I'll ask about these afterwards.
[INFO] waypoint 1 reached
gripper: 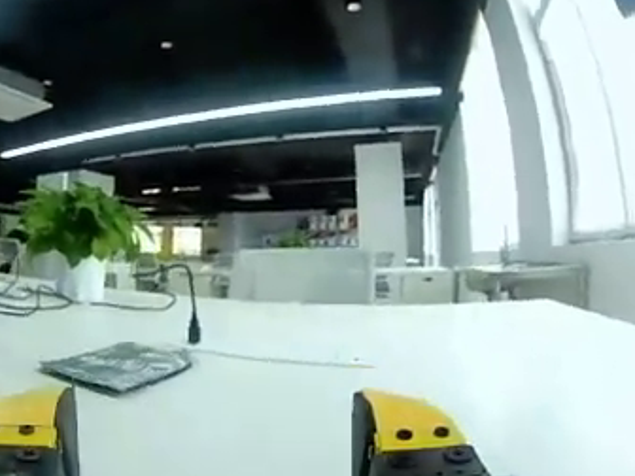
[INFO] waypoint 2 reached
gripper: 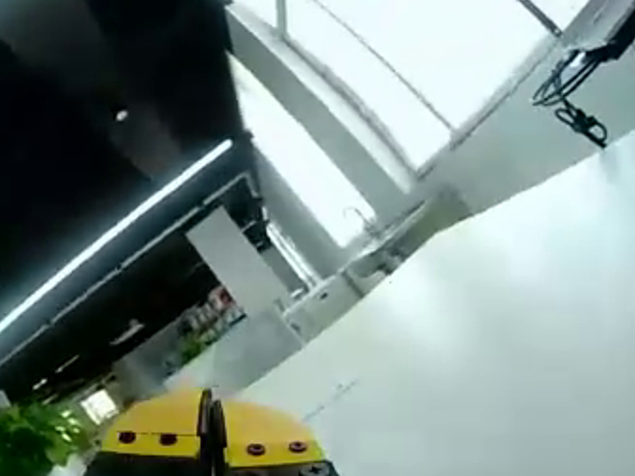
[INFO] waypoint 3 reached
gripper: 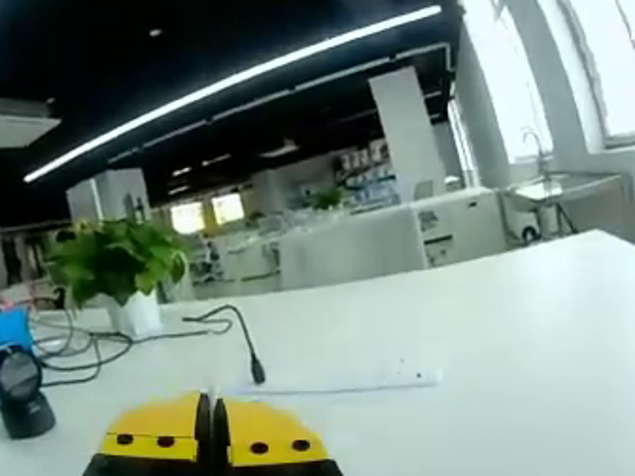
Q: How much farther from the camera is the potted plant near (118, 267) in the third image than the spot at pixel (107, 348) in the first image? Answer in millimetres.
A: 446
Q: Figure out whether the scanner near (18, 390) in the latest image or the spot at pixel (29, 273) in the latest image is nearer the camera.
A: scanner near (18, 390) in the latest image
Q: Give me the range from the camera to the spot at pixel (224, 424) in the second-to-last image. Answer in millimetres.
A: 90
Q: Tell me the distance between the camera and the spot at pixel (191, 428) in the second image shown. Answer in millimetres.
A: 85
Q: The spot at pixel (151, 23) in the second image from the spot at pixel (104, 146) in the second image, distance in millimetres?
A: 1103
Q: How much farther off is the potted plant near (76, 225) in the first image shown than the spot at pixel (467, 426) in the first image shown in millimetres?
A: 575
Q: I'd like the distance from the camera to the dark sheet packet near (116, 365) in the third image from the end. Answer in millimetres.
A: 368
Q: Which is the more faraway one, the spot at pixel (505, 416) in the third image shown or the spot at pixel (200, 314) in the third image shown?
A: spot at pixel (200, 314) in the third image shown
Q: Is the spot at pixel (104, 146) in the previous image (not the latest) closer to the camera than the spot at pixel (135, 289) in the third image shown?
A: no
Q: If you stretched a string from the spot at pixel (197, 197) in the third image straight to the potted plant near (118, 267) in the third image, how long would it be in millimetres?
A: 4373
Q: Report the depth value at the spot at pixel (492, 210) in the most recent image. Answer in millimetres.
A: 2617
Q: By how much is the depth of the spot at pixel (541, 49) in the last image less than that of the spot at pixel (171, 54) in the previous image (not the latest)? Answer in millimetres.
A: 792
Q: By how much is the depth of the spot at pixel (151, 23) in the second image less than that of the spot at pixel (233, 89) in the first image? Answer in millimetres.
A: 1547
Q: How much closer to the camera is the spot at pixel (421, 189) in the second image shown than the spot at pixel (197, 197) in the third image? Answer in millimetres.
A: 3027
